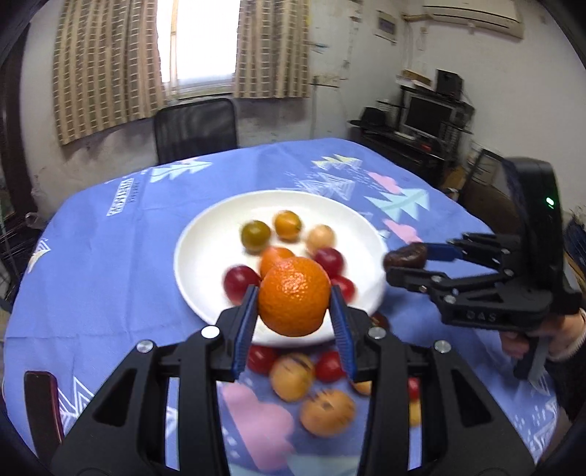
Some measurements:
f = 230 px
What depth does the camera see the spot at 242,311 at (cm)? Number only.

9.0

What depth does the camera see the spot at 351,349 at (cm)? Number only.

6.9

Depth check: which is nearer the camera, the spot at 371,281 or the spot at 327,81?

spot at 371,281

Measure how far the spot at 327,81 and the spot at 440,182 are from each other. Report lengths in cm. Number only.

102.2

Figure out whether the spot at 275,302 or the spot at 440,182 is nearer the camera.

spot at 275,302

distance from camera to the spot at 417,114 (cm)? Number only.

139.0

